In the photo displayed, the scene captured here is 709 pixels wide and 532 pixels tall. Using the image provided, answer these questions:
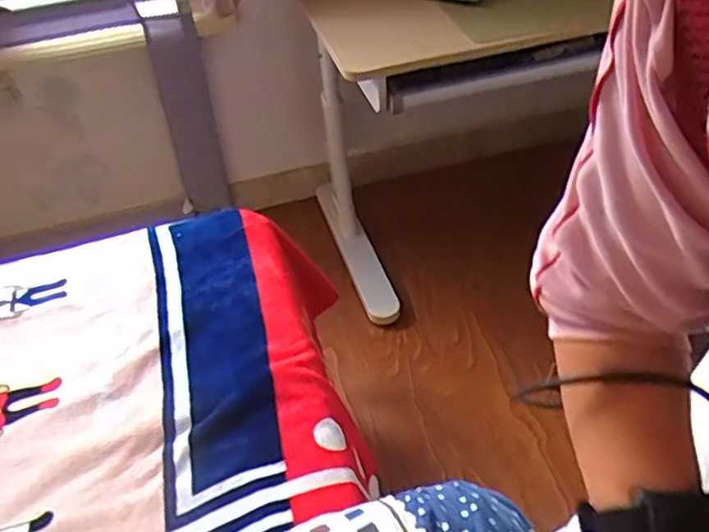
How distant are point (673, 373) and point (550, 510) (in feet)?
3.161

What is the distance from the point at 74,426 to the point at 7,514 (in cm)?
11.8

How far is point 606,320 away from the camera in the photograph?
1.256 ft

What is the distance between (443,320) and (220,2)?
3.013 feet

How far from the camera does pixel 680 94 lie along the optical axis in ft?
0.841

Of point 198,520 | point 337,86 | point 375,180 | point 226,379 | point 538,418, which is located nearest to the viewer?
point 198,520

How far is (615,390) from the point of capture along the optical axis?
15.01 inches

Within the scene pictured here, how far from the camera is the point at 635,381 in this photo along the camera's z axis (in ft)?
1.249

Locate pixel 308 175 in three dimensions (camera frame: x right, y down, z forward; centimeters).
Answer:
(-13.1, -26.3, 191.4)

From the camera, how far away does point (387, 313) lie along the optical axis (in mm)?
1633

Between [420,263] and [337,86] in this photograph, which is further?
[420,263]

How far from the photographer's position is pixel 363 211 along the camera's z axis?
6.667 ft

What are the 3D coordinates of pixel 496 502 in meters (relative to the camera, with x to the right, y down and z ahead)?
(0.152, 0.253, 0.697)

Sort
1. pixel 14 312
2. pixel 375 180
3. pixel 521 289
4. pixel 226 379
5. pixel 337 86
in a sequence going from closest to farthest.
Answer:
pixel 226 379, pixel 14 312, pixel 337 86, pixel 521 289, pixel 375 180

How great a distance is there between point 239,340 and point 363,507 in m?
0.335

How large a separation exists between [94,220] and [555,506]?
1406 millimetres

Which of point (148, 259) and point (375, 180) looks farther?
point (375, 180)

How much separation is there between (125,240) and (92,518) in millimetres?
482

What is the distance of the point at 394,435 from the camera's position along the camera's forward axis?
140.9cm

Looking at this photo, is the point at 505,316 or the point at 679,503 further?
the point at 505,316

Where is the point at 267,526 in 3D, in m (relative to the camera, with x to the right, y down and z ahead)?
(-0.094, 0.283, 0.718)

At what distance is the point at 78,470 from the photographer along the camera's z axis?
2.579 ft

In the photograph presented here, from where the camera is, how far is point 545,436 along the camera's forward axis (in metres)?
1.386
